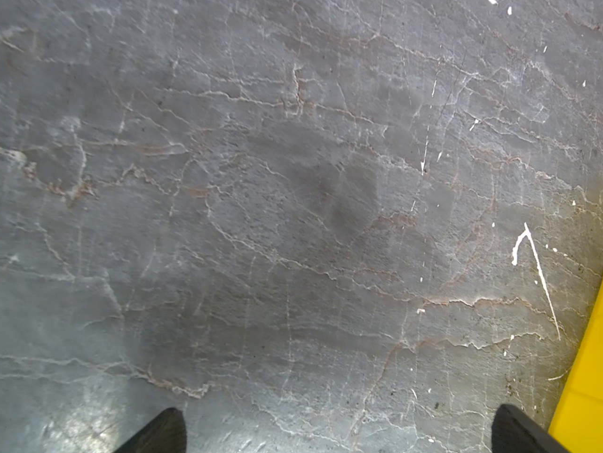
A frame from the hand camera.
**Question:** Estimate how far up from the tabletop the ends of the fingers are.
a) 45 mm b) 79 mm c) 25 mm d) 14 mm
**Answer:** a

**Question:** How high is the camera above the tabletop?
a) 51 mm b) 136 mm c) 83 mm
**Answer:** b

